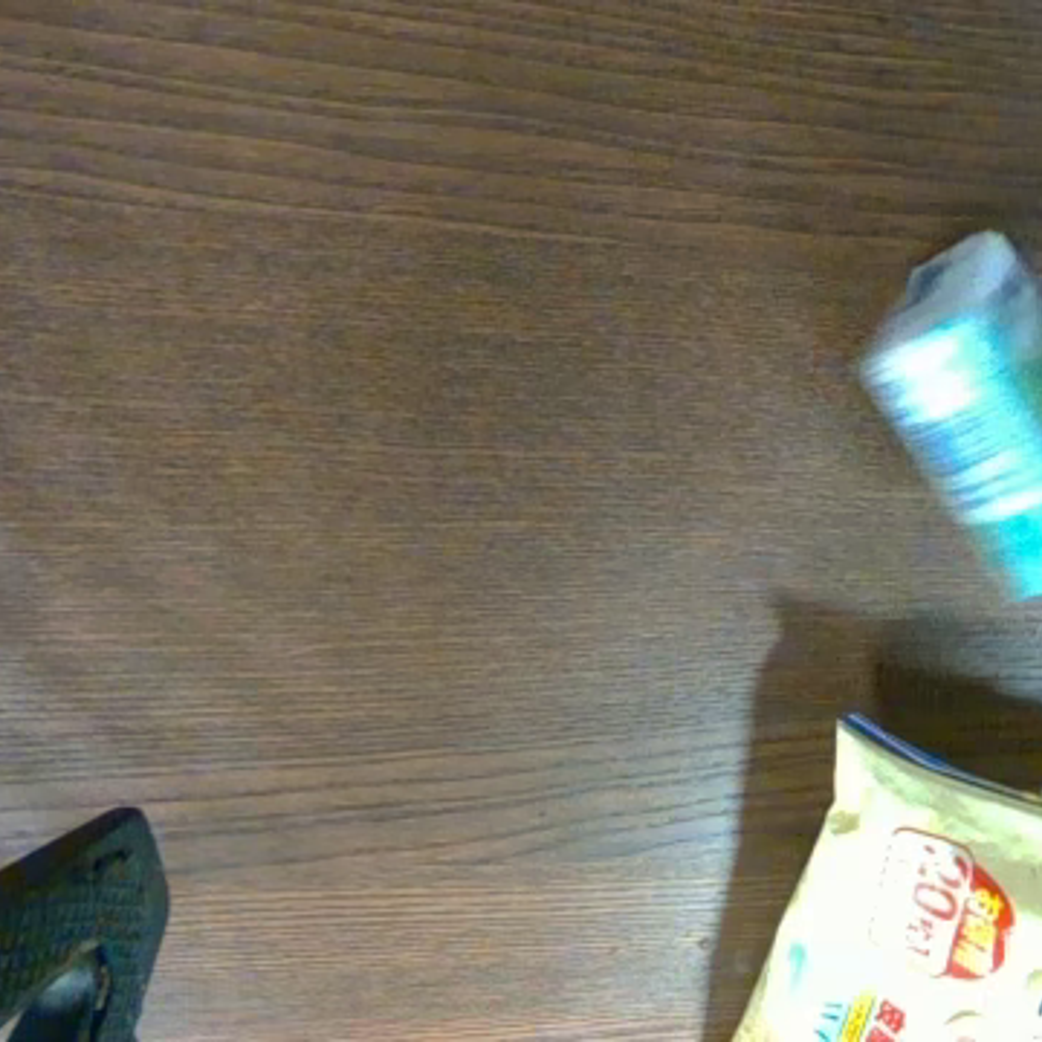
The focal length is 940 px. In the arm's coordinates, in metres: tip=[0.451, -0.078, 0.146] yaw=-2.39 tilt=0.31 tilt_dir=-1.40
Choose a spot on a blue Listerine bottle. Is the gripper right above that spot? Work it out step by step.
Blue Listerine bottle: pixel (971, 374)
Where the gripper would land: (526, 536)
Gap right in the picture ≈ 0.099 m
Gap up in the picture ≈ 0.043 m
Picture right, in the arm's axes = (cos(yaw), sin(yaw)) = (cos(-2.39), sin(-2.39)) = (-0.731, -0.683)
Picture up, in the arm's axes = (-sin(yaw), cos(yaw)) = (0.683, -0.731)
Move = gap right * picture right + gap up * picture up = 0.099 * (-0.731, -0.683) + 0.043 * (0.683, -0.731) = (-0.043, -0.099) m
Target = tip + move = (0.451, -0.078) + (-0.043, -0.099) = (0.408, -0.177) m
Distance to move = sqrt((-0.043)^2 + (-0.099)^2) = 0.108 m
Lined up (within 0.02 m)? 0.108 >= 0.02, so no
